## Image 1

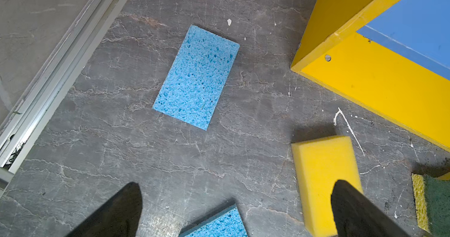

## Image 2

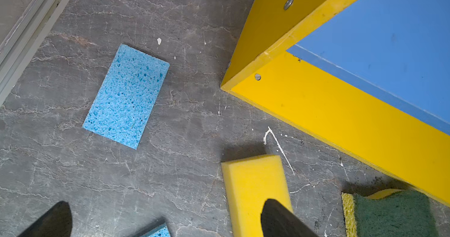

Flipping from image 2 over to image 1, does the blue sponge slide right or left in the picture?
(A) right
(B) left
A
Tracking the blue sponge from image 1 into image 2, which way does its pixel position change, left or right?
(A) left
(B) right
A
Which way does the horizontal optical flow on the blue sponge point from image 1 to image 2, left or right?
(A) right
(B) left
B
